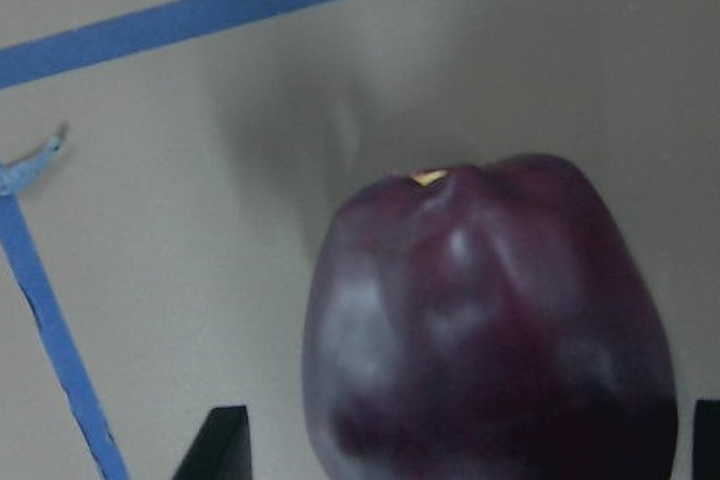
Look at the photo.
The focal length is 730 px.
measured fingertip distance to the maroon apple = 35 mm
